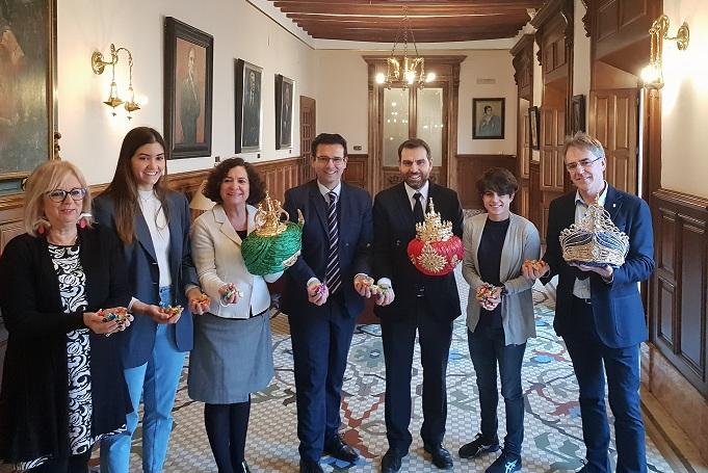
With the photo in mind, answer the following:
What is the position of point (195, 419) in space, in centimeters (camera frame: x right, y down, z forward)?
(-104, 120, 420)

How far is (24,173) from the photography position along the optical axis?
4055mm

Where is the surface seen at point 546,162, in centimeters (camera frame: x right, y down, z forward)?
(300, -115, 1001)

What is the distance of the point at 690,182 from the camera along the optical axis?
411 centimetres

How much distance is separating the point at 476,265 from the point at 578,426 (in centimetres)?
148

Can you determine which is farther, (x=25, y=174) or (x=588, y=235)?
(x=25, y=174)

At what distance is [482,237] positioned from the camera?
10.9ft

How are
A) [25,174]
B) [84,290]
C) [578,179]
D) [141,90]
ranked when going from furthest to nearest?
[141,90], [25,174], [578,179], [84,290]

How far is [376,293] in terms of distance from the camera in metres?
3.07

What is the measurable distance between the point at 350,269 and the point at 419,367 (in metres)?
2.14

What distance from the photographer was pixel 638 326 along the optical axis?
2.99 meters

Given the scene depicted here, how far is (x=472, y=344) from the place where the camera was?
346 cm

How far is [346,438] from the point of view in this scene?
390cm

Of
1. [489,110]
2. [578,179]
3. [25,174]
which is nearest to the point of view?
[578,179]

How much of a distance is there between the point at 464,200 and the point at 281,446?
1245 cm

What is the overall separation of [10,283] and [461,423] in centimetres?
282

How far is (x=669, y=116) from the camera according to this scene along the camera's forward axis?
4512mm

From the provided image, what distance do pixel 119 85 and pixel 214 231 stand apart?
126 inches

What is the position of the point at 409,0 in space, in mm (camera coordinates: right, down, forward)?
(895, -3835, 10422)

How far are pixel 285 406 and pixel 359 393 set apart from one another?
0.57 meters

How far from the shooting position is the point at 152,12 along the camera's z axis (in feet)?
20.5

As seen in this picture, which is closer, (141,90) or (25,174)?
(25,174)
